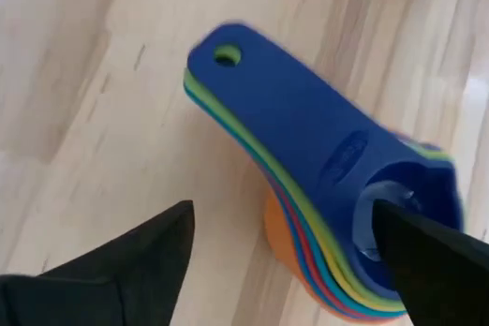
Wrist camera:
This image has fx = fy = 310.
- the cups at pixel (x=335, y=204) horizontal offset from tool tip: 1.7 centimetres to the right.
